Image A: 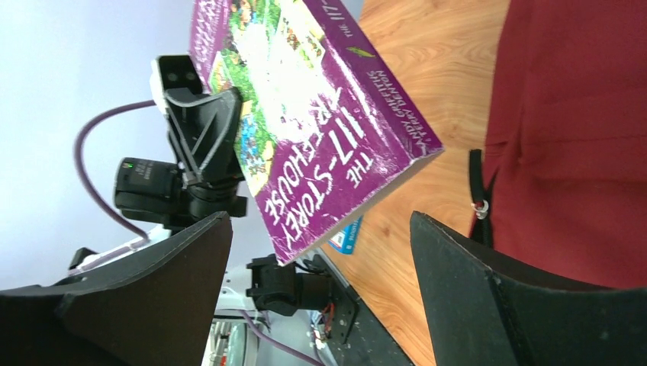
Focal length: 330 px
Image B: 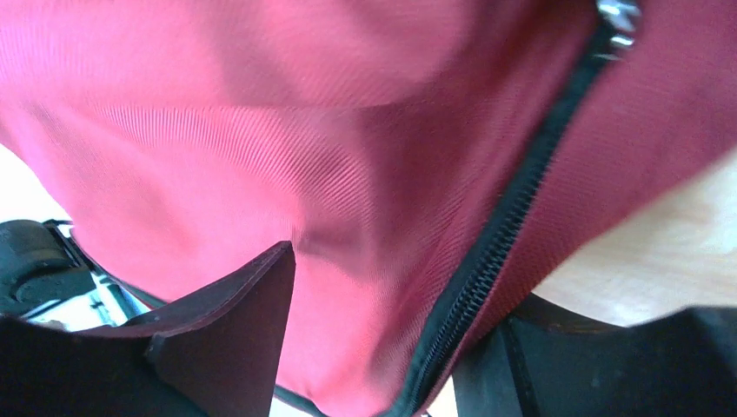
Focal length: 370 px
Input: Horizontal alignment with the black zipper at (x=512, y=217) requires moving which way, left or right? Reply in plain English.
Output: Right!
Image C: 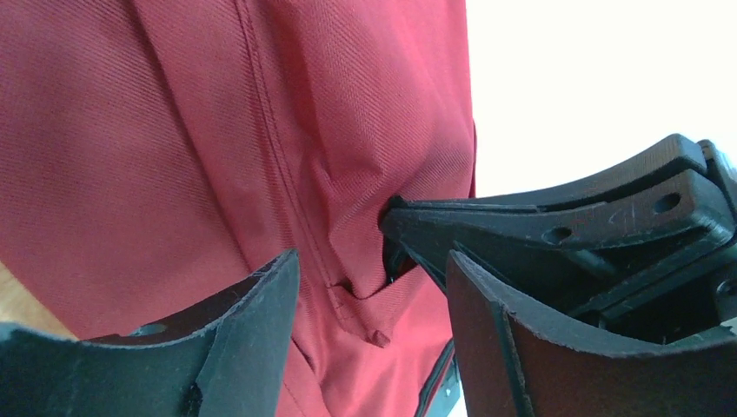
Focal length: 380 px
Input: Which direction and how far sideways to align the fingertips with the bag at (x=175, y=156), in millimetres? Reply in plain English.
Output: 72mm left.
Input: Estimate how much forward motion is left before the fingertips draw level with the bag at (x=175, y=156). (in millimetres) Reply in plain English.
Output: About 21mm, forward only.
